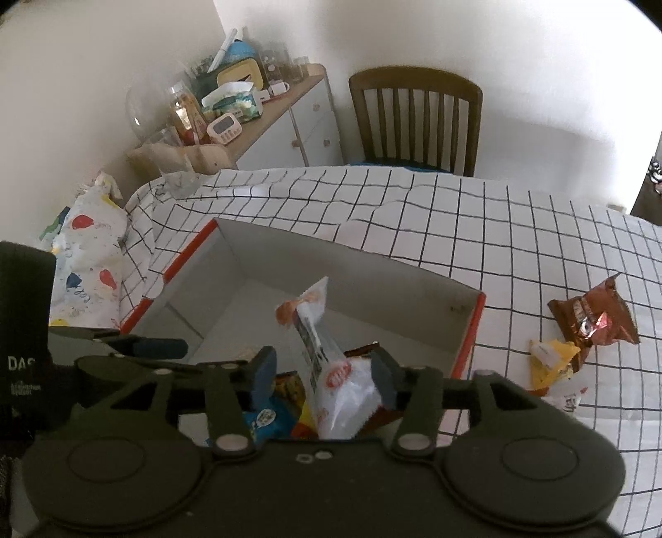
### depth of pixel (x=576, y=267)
28.7 centimeters

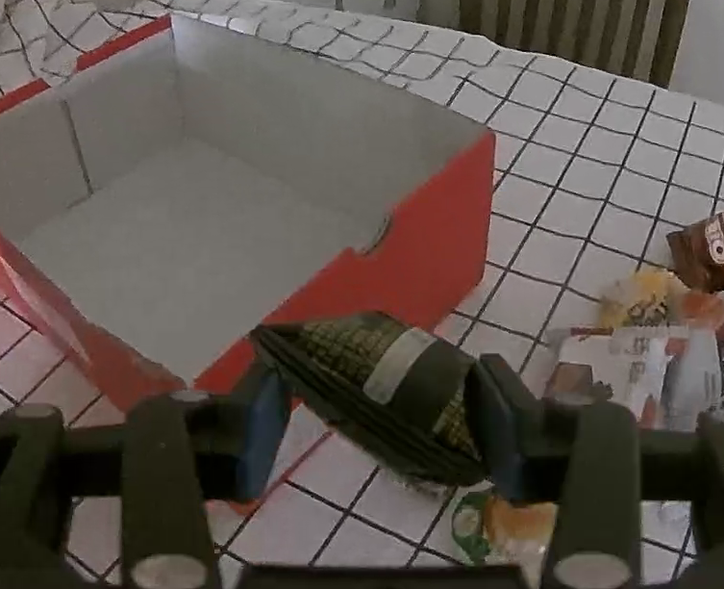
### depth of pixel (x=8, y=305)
41.7 centimeters

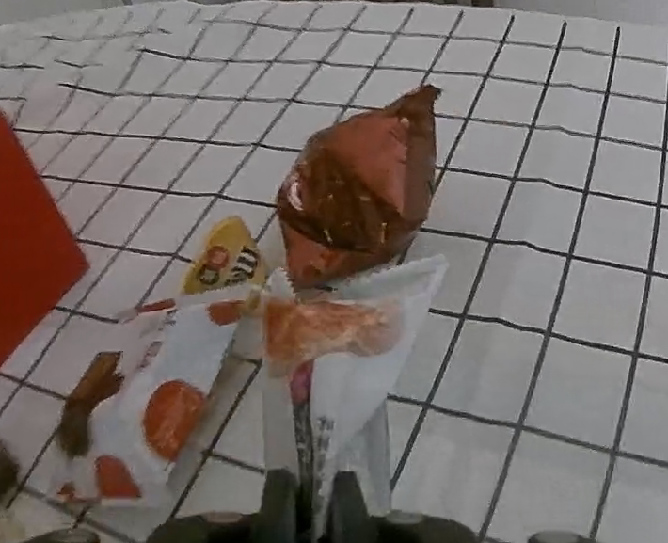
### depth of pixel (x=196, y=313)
26.4 centimeters

